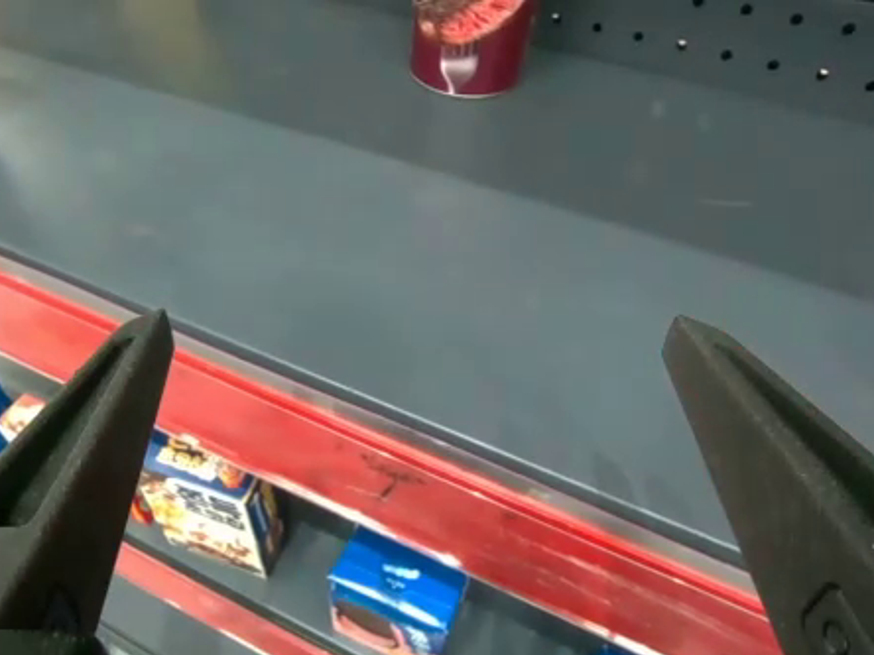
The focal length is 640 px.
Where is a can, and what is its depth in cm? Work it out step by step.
Position in the image: (469, 42)
Endpoints: (412, 49), (526, 49)
Size in pixels = 526 - 412 = 114 px
Real size ≈ 6.9 cm
Depth = focal length × real size / size in pixels = 640 × 6.9 / 114 = 38.7 cm
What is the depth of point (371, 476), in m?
0.272
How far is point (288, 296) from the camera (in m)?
0.288
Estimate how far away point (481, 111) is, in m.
0.388
